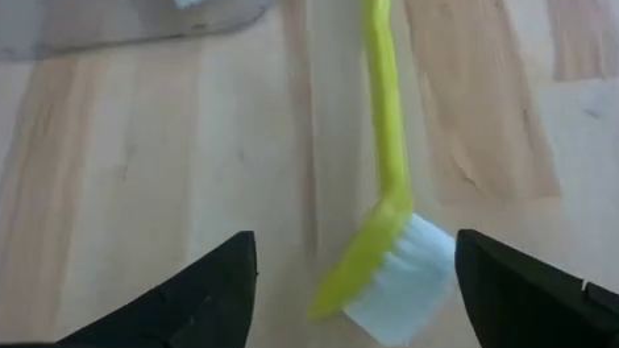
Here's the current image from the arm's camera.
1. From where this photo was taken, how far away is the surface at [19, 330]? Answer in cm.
14.5
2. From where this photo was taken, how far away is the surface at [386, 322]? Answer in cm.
12.9
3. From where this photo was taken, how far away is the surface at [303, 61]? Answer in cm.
18.3
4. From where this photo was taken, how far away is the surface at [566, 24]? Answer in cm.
17.9
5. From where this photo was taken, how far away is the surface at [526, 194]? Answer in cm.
14.9
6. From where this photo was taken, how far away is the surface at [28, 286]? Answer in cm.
15.2
